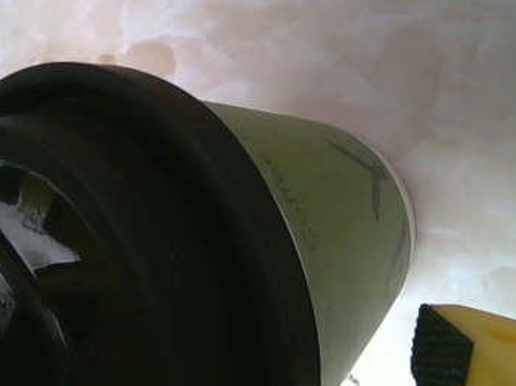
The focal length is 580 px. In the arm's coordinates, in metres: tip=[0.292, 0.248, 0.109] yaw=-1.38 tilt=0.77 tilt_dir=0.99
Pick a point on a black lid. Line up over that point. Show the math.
Black lid: at (139, 271)
Going straight down, the gripper lands at: (210, 334)
Error right in the image ≈ 0.005 m (measured parallel to the ground, though from here the point appears left of the landing spot)
Error up in the image ≈ 0.014 m
Image right, in the arm's axes = (cos(yaw), sin(yaw)) = (cos(-1.38), sin(-1.38)) = (0.190, -0.982)
Image up, in the arm's axes = (-sin(yaw), cos(yaw)) = (0.982, 0.190)
Move = error right * image right + error up * image up = 0.005 * (0.190, -0.982) + 0.014 * (0.982, 0.190) = (0.015, -0.002) m
Goal = tip + move = (0.292, 0.248) + (0.015, -0.002) = (0.307, 0.246) m
Length of the move = sqrt(0.015^2 + (-0.002)^2) = 0.015 m
Lined up to begin with (within 0.02 m)? 0.015 < 0.02, so yes
